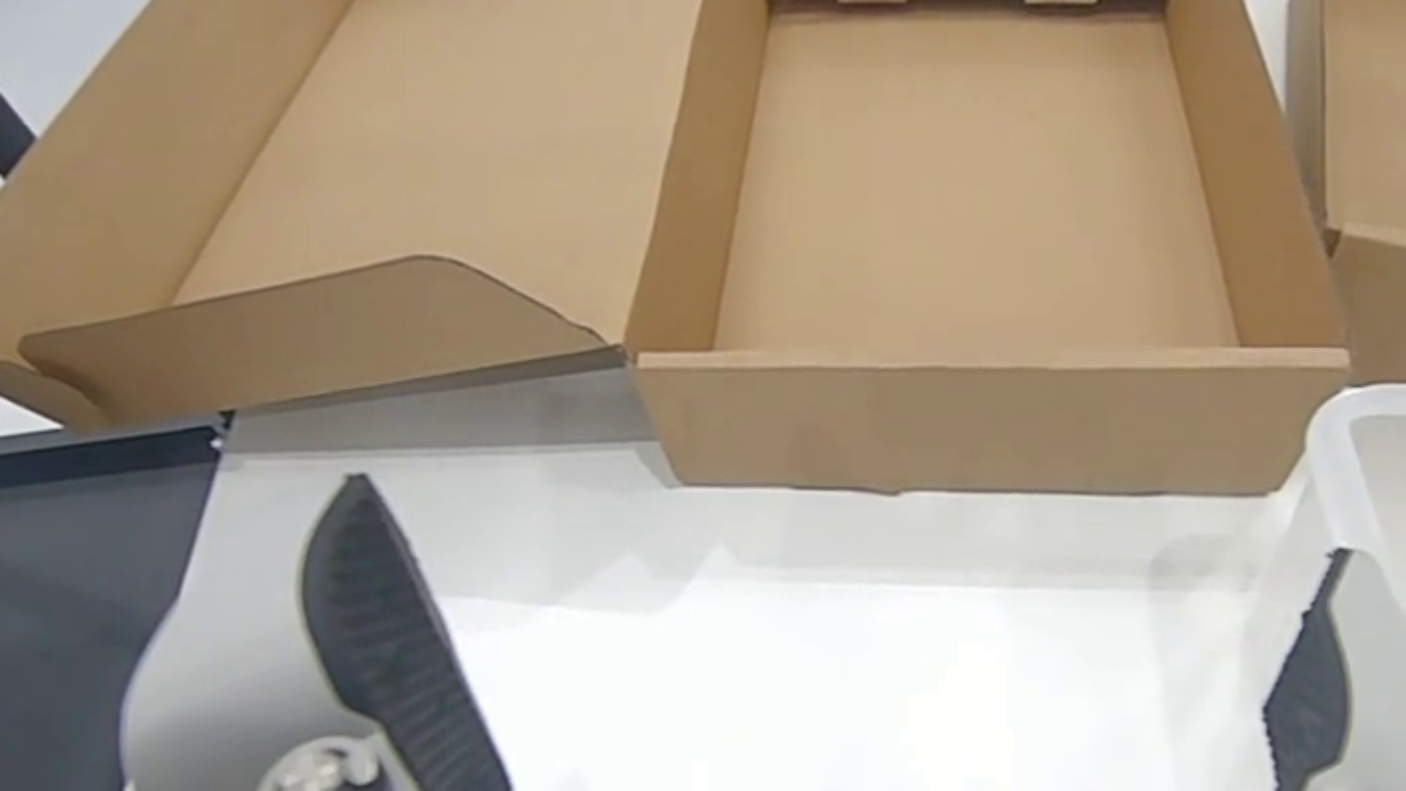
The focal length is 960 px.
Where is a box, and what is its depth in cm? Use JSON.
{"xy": [911, 167], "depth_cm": 41.3}
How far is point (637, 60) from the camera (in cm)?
36.5
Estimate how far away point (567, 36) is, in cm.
39.0
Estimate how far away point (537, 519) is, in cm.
33.5
